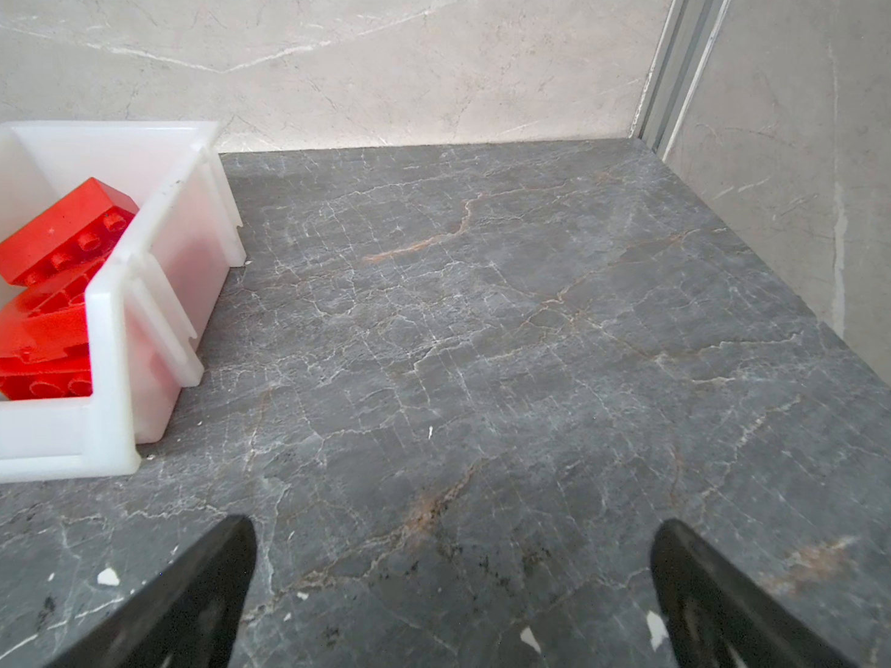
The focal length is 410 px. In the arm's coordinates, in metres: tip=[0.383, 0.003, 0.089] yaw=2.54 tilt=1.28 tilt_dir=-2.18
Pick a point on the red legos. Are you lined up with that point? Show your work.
Red legos: pixel (60, 240)
Where the gripper would land if lowered straight down: (442, 624)
Offset right in the picture ≈ -0.201 m
Offset up in the picture ≈ 0.144 m
Picture right, in the arm's axes = (cos(yaw), sin(yaw)) = (cos(2.54), sin(2.54)) = (-0.824, 0.566)
Picture up, in the arm's axes = (-sin(yaw), cos(yaw)) = (-0.566, -0.824)
Move = offset right · picture right + offset up · picture up = -0.201 · (-0.824, 0.566) + 0.144 · (-0.566, -0.824) = (0.084, -0.232) m
New position = tip + move = (0.383, 0.003) + (0.084, -0.232) = (0.467, -0.229) m
Distance to move = √(0.084² + (-0.232)²) = 0.247 m
Lined up (within 0.02 m)? 0.247 ≥ 0.02, so no
